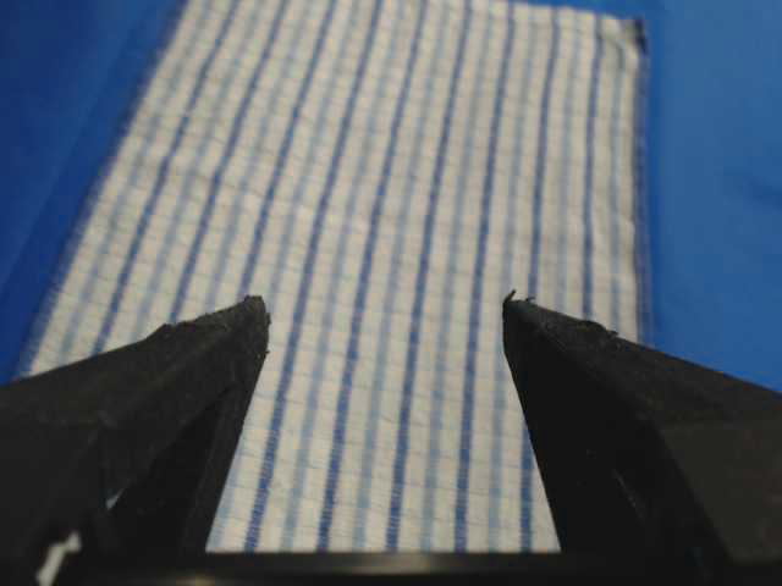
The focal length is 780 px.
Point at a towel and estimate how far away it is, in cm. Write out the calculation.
Location: (373, 165)
Edge pixels: (56, 275), (643, 275)
Apparent size = 643 − 56 = 587 px
Physical size ≈ 26.4 cm
Distance = focal length × physical size ÷ apparent size = 780 × 26.4 ÷ 587 = 35.1 cm
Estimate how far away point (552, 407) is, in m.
0.13
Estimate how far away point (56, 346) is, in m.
0.32
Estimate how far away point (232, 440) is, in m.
0.14
